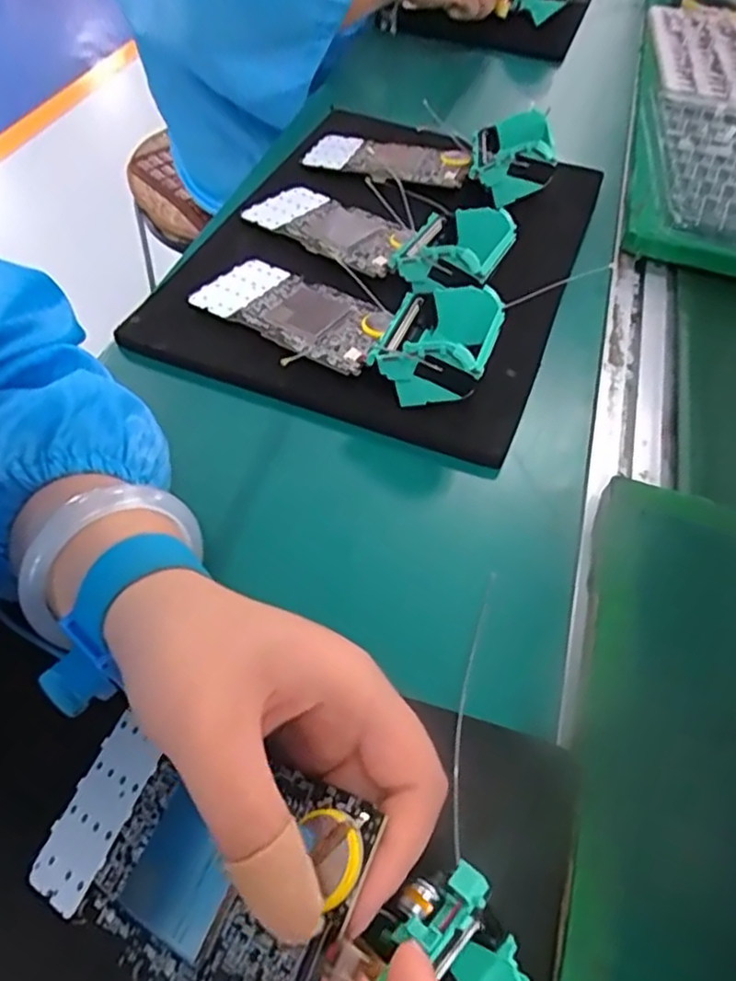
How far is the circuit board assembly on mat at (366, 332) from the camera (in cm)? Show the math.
Edge pixels: (188, 303), (497, 338)
True size ≈ 18.4 cm
Apparent size = √((497 - 188)² + (338 - 303)²) = 311 px
Focal length ≈ 660 px
Depth = focal length × true size / apparent size = 660 × 18.4 / 311 = 39.0 cm
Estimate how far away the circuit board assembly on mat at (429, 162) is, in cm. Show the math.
Edge pixels: (303, 165), (551, 136)
True size ≈ 20.1 cm
Apparent size = √((551 - 303)² + (165 - 136)²) = 250 px
Depth = focal length × true size / apparent size = 660 × 20.1 / 250 = 53.1 cm
